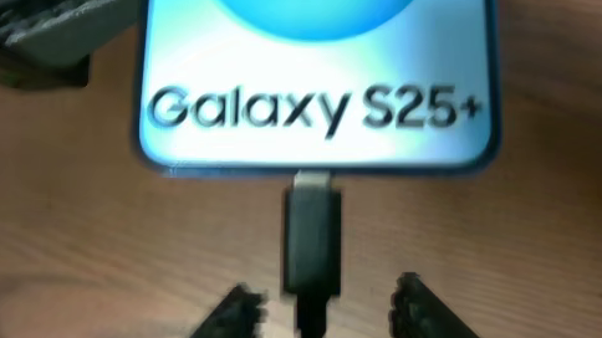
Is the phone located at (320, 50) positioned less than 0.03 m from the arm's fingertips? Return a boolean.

False

